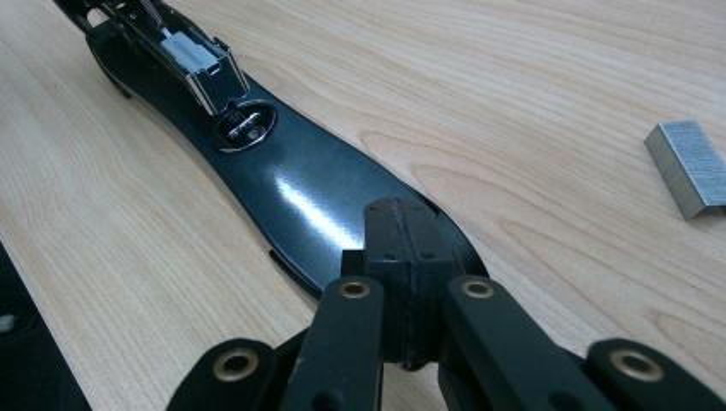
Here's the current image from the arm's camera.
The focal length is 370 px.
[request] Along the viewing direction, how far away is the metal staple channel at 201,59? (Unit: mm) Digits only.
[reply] 128
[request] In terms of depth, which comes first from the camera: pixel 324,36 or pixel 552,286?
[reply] pixel 552,286
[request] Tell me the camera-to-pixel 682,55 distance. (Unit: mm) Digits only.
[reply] 159
